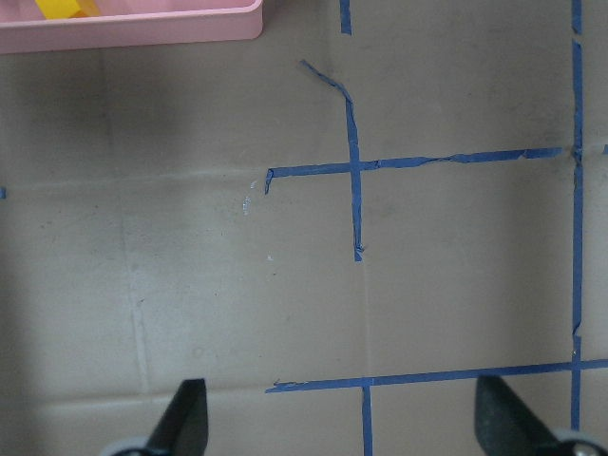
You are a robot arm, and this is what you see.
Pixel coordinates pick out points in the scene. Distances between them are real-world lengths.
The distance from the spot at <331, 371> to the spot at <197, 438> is 38 centimetres.
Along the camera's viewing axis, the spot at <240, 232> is 48 centimetres out.
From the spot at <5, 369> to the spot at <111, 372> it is 12 centimetres.
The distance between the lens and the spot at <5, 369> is 49 centimetres.
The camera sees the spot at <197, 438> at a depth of 13 centimetres.
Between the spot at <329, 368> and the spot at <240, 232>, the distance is 18 centimetres.
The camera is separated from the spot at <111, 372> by 49 centimetres.
